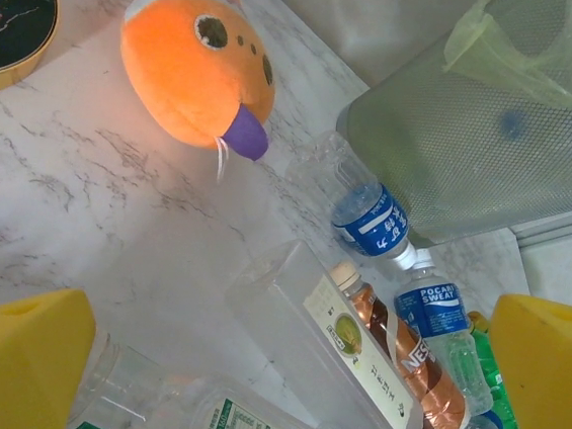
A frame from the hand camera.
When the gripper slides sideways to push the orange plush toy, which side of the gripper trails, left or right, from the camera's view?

Right

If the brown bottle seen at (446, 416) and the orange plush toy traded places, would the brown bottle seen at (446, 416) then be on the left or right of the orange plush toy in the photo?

Left

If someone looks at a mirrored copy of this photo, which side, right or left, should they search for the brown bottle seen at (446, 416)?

Left

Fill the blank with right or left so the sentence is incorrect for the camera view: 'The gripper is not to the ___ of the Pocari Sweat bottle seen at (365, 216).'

Left

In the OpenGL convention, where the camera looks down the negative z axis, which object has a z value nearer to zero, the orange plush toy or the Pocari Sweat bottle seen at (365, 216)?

The orange plush toy

